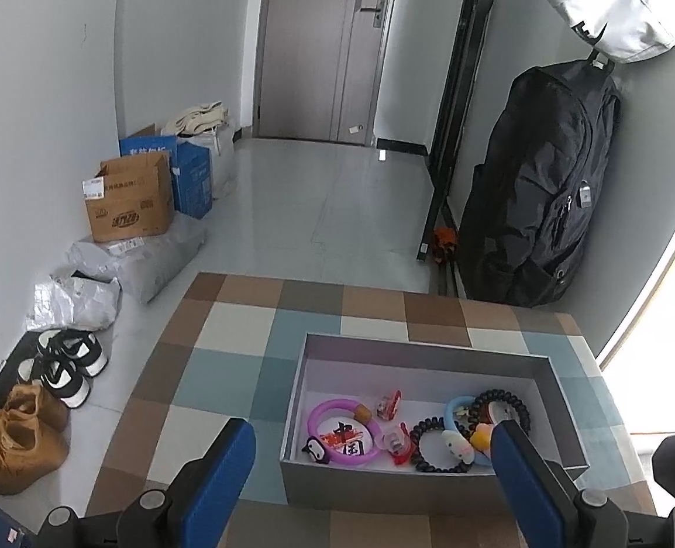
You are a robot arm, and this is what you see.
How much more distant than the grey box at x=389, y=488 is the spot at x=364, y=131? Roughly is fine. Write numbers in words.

two thousand two hundred eighteen millimetres

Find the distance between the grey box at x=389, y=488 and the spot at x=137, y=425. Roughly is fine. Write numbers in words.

one hundred eighty-nine millimetres

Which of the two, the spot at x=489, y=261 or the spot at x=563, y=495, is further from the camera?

the spot at x=489, y=261

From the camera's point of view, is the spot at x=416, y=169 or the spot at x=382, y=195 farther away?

the spot at x=416, y=169

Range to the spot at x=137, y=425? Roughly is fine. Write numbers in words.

two hundred twenty-two millimetres

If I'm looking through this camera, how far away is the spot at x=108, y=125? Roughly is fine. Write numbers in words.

nine hundred eighty-nine millimetres

